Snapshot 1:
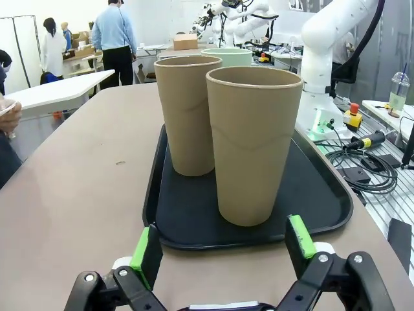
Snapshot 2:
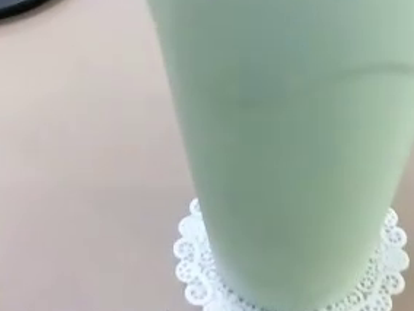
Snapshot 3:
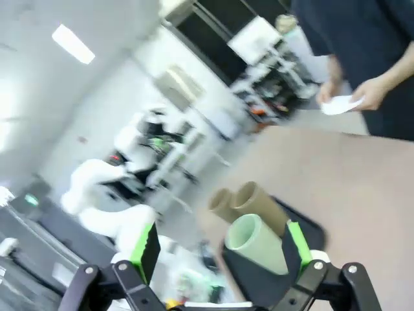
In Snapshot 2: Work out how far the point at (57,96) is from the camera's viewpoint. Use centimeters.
Roughly 30.8cm from the viewpoint.
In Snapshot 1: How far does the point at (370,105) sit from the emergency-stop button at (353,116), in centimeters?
Straight line: 20.6cm.
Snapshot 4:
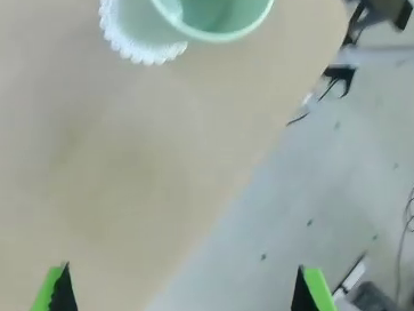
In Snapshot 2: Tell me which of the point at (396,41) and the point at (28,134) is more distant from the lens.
It's the point at (28,134).
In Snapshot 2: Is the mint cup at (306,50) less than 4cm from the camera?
no
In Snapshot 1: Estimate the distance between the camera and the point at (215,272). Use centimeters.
It's roughly 20.9cm from the lens.
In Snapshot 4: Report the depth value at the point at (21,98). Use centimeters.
About 35.2cm.
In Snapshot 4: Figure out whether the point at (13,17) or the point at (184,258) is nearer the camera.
The point at (13,17), by the look of it.
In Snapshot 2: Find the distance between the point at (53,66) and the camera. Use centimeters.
Roughly 33.3cm.
